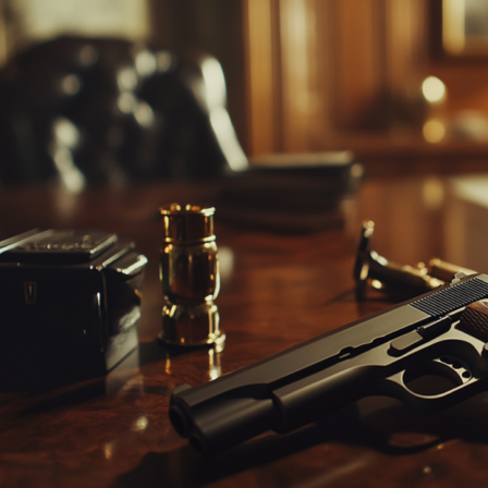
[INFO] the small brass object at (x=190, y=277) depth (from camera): 45.6 cm
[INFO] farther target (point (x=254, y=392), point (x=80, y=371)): Point (x=80, y=371)
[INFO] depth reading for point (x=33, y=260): 41.6 cm
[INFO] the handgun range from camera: 38.2 cm
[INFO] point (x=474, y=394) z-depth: 37.7 cm
